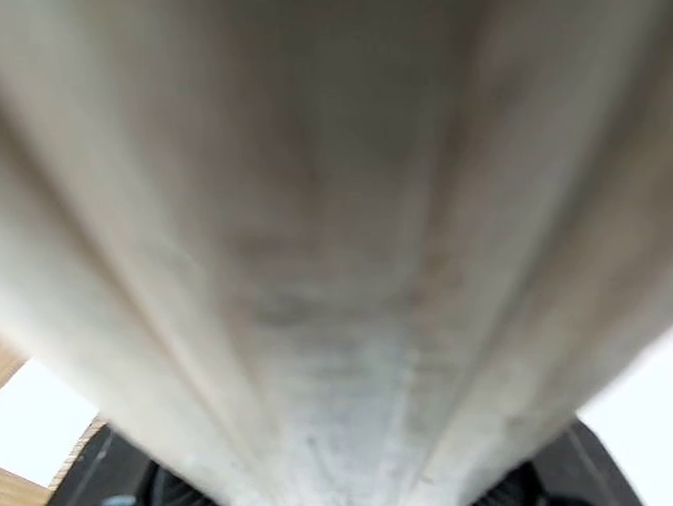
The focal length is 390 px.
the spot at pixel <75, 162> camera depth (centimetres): 3.7
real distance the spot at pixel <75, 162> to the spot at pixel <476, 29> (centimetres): 3.6
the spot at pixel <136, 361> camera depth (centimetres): 4.7
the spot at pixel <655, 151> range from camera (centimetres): 3.7
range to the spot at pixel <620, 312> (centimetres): 4.5
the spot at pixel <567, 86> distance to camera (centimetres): 3.5
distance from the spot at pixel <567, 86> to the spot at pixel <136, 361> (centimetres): 5.3
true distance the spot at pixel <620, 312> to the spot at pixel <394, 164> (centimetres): 3.2
